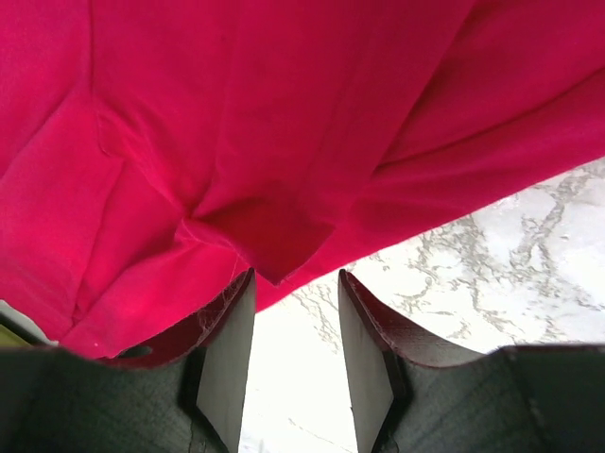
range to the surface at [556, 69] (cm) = 9.9
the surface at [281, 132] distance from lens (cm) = 14.3
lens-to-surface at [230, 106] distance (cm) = 14.2
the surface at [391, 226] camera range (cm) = 15.3
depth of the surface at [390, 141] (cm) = 12.6
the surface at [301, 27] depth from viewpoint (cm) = 11.7
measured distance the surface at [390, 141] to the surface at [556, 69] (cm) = 4.9
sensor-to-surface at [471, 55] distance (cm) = 10.4
